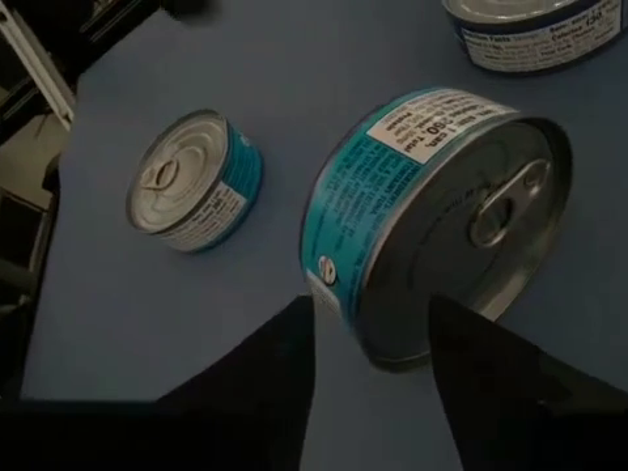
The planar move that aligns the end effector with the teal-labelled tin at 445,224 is 0.8 in right and 0.8 in up.
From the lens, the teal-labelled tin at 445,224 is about 4.3 in away.
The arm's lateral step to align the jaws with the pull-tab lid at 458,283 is 1.1 in right.
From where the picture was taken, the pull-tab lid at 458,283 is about 5.0 in away.
